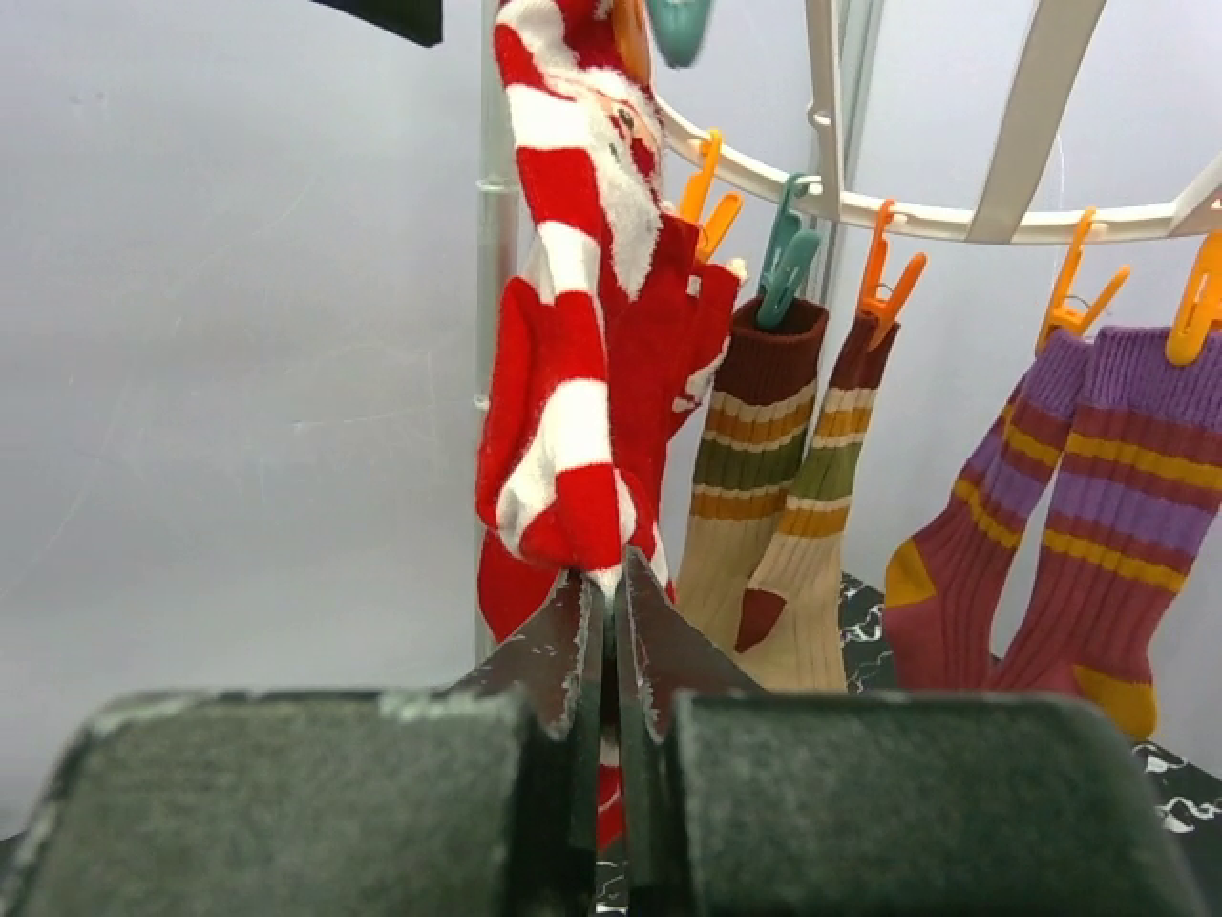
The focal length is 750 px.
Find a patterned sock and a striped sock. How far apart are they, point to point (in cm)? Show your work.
Patterned sock: at (1138, 482), depth ≈ 34.5 cm
Striped sock: at (760, 405), depth ≈ 39.3 cm
Difference in the image plane ≈ 17.2 cm
Depth difference = 39.3 - 34.5 = 4.8 cm
Distance = √(difference in the image plane² + depth difference²) = √(17.2² + 4.8²) = 17.9 cm
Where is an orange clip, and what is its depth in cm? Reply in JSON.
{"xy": [884, 316], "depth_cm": 38.9}
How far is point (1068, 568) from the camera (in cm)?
37.3
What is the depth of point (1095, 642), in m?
0.370
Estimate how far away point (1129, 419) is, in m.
0.343
